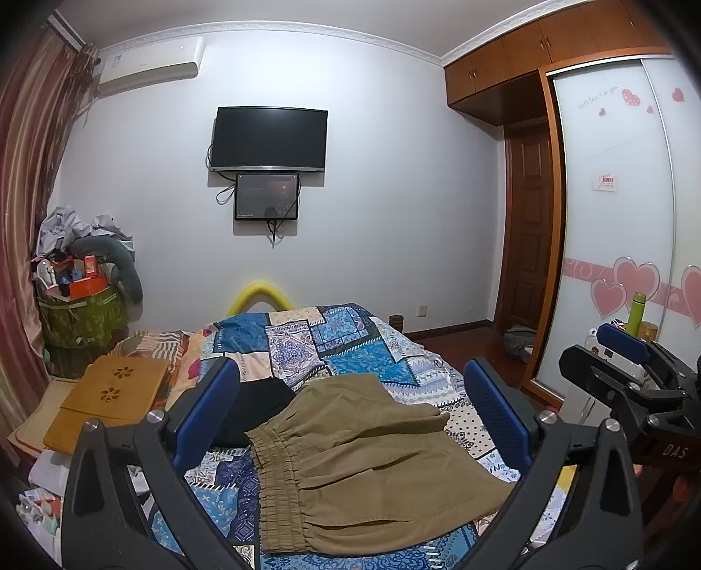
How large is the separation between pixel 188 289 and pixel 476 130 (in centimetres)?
272.6

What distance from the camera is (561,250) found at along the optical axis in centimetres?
117.3

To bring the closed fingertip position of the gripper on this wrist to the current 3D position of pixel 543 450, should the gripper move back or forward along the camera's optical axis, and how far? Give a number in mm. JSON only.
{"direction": "back", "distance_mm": 81}

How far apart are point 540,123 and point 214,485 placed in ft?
9.508

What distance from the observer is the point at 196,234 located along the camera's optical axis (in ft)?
4.958

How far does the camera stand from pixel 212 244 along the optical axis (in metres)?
1.561

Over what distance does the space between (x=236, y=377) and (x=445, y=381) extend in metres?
0.751

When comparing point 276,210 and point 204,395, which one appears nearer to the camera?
point 204,395

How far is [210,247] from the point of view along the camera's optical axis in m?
1.560

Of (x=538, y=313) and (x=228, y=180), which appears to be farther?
(x=538, y=313)

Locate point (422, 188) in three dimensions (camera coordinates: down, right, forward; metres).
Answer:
(-0.736, 0.552, 1.976)

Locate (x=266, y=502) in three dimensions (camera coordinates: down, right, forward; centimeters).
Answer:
(28.1, -10.9, 24.6)

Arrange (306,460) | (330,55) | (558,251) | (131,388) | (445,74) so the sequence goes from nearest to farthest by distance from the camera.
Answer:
(306,460), (131,388), (558,251), (330,55), (445,74)

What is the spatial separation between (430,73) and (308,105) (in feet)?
3.906

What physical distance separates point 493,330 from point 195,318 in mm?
2636

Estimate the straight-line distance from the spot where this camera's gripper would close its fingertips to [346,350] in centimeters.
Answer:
82.6

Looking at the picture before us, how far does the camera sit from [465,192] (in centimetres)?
213.3

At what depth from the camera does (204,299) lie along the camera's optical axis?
1607 mm

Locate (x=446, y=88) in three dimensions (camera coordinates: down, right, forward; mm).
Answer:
(-1731, 840, 1841)

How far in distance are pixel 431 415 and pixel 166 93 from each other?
2.266 m

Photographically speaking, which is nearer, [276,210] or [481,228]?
[276,210]

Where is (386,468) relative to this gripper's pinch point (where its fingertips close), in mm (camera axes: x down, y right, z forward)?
(245, 52, 204)

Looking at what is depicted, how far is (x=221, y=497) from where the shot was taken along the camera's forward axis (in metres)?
0.311

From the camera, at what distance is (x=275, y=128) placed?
1.466 m

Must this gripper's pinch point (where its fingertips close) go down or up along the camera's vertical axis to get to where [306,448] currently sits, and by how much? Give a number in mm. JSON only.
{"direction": "down", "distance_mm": 236}

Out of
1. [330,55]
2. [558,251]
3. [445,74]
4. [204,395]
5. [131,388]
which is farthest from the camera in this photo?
[445,74]

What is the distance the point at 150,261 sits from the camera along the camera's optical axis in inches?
56.10
